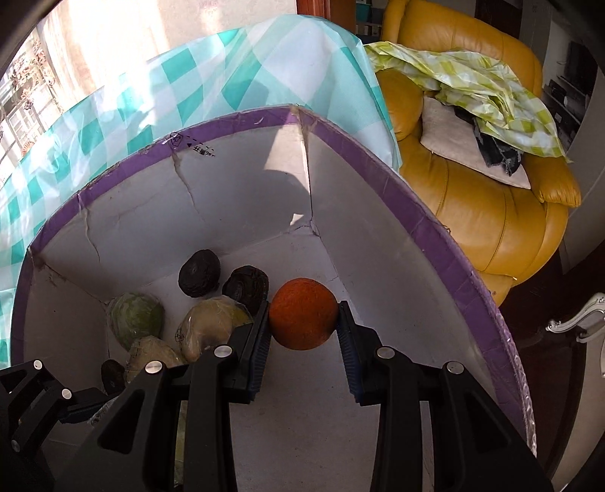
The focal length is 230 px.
Operator: Does the small orange fit in 2.7 in of space side to side? Answer yes or no.
Robot: Yes.
Operator: Compare the small orange with the yellow leather armchair: which one is closer to the camera? Use a full sentence.
Robot: Between the yellow leather armchair and the small orange, the nearer to the camera turns out to be the small orange.
